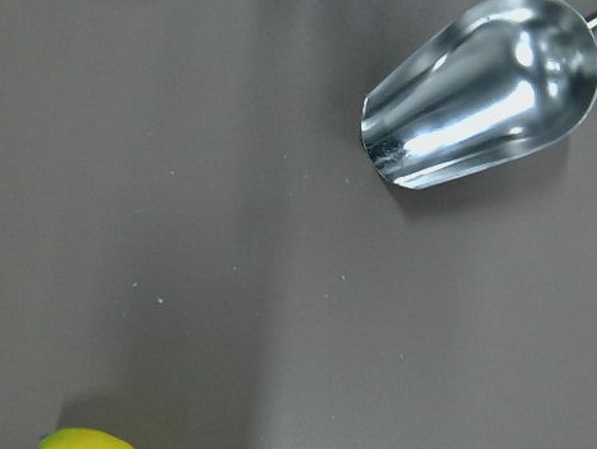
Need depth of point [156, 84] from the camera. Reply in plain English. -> I'd say 40.0 cm.
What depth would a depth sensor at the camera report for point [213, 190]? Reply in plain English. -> Approximately 39.1 cm.
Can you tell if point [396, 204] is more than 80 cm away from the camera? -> Nope
